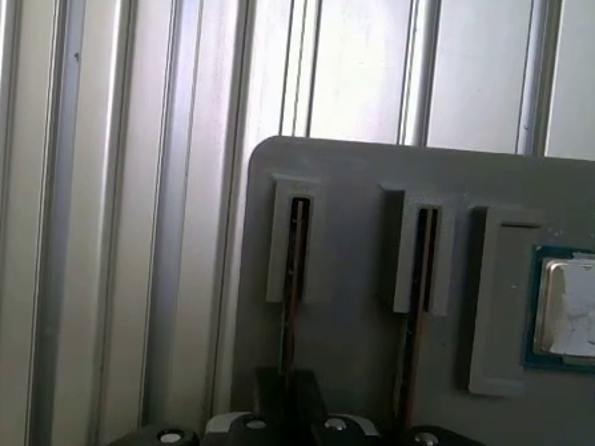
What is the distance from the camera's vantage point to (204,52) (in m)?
0.174

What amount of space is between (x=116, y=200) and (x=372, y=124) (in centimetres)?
9.0

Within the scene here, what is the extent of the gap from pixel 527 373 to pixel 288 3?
0.472 ft

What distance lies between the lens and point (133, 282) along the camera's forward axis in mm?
176

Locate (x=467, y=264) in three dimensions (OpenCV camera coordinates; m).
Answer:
(0.053, 0.013, 0.169)

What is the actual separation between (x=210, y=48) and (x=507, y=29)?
0.322 ft

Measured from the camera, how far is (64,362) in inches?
6.92

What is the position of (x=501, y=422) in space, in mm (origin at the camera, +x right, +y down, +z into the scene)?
(66, 65, 176)

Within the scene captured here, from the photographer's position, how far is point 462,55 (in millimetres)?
179

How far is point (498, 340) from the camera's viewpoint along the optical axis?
0.167m

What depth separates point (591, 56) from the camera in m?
0.181

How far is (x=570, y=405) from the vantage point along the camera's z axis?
17.7 cm

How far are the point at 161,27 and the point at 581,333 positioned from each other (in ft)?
0.538

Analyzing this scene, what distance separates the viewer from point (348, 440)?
4.19 inches

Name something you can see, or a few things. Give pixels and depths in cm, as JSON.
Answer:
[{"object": "ram", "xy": [296, 250], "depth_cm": 16.1}, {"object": "grey holder plate", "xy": [353, 185], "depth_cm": 16.9}, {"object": "processor chip", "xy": [591, 308], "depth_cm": 16.5}]
